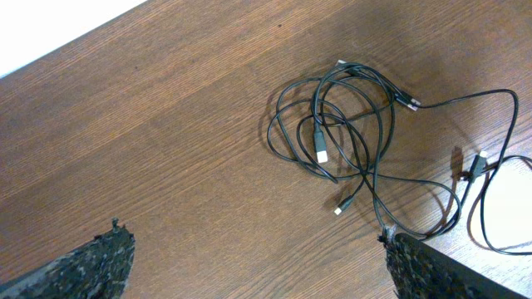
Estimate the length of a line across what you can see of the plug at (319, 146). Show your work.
True size: about 5.3 cm
Endpoints: (316, 121), (322, 162)
Size in pixels = sqrt((322 - 316)^2 + (162 - 121)^2) = 41 px
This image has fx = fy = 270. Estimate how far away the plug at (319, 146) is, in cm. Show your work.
Depth = focal length * true size / size in pixels = 270 * 5.3 / 41 = 34.9 cm
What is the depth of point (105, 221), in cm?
33.4
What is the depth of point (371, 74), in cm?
35.5
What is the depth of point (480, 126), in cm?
34.8
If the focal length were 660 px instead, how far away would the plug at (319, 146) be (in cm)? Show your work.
Depth = focal length * true size / size in pixels = 660 * 5.3 / 41 = 85.3 cm
